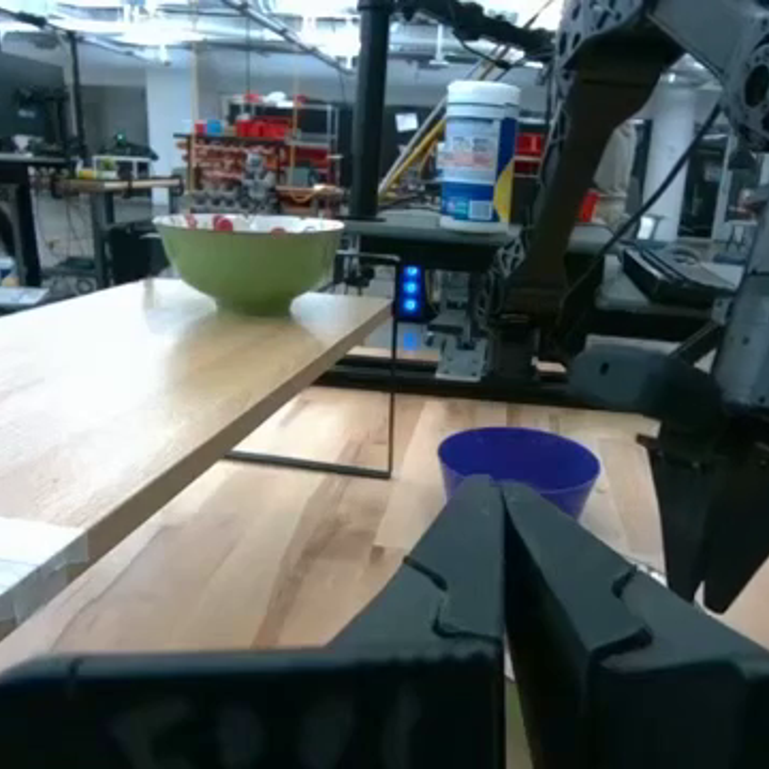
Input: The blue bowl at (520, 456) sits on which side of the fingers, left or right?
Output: right
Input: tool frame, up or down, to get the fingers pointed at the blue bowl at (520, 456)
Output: down
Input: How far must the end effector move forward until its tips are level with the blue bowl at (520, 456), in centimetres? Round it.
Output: 39
